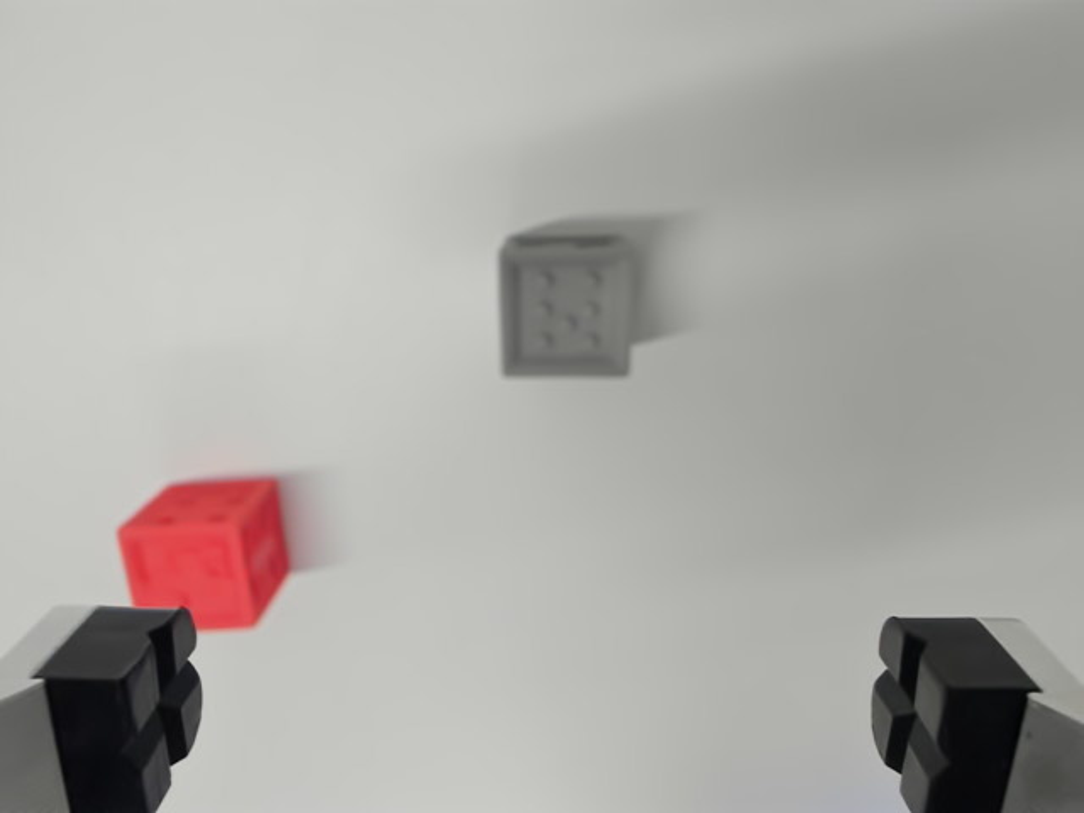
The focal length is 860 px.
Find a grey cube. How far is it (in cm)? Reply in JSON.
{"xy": [566, 283], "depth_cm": 35.3}
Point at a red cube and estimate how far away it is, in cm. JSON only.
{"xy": [205, 549], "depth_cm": 38.9}
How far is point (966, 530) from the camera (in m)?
0.438
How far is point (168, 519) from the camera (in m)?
0.396
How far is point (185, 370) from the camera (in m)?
0.417
